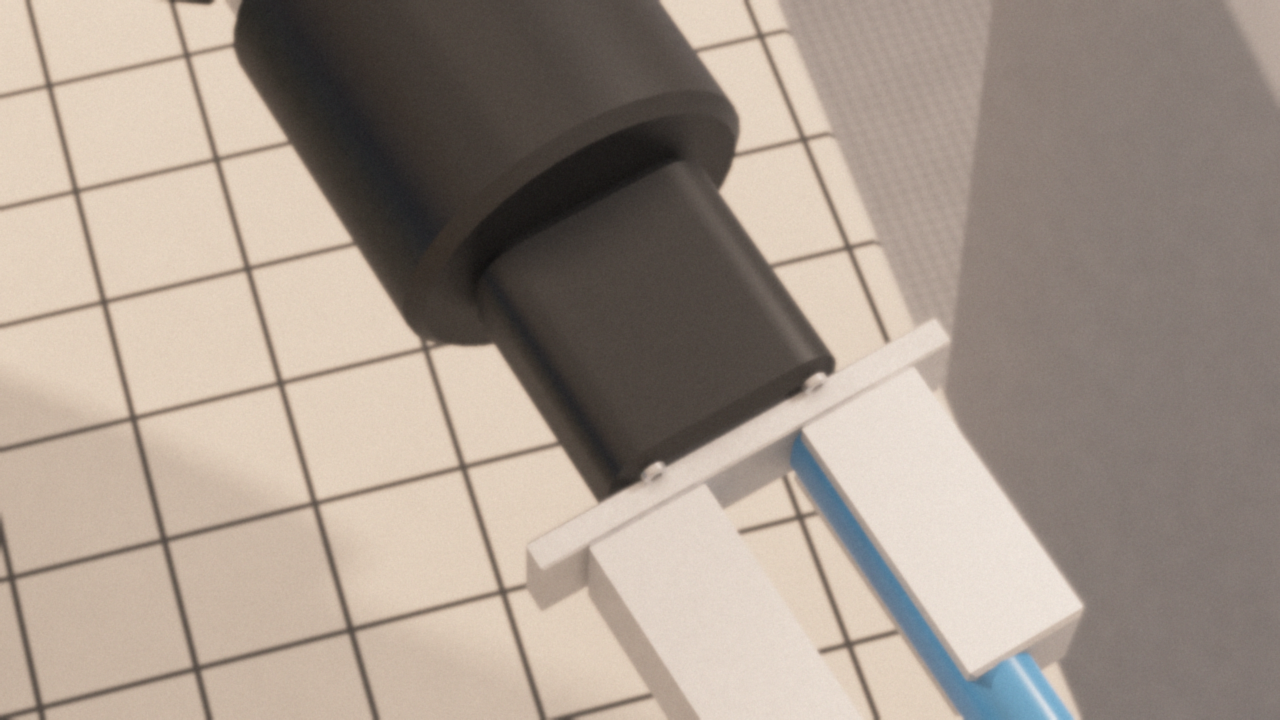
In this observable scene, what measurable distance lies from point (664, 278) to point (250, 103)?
1.103 ft

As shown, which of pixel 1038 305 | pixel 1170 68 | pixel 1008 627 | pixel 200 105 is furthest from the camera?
pixel 1038 305

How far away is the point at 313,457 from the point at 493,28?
0.269 m

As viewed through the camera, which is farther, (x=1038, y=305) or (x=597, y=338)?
(x=1038, y=305)

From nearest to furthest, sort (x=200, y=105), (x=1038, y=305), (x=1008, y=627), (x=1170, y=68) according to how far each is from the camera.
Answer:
(x=1008, y=627), (x=200, y=105), (x=1170, y=68), (x=1038, y=305)

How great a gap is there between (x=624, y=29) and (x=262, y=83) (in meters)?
0.073

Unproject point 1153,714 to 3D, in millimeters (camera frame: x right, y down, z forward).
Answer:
(233, 161, 1547)

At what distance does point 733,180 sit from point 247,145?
132mm

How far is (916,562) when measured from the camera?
60.0 centimetres

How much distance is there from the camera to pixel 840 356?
34.69 inches

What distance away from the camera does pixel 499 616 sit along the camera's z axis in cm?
83.6

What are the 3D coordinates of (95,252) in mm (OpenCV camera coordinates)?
(-144, -28, 902)

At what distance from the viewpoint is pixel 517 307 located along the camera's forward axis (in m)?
0.618

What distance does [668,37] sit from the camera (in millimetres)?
630

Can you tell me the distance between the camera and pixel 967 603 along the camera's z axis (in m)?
0.597

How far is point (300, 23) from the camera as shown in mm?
630

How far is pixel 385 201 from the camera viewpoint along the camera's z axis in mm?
621

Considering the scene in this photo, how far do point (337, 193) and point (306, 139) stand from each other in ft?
0.040

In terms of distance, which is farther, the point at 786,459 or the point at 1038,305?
the point at 1038,305

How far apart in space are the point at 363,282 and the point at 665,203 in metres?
0.282

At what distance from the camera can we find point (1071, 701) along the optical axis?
0.823 metres

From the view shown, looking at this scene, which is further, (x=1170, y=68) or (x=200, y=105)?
(x=1170, y=68)

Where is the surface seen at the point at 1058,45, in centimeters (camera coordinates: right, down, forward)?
(17.8, -13.4, 145.1)
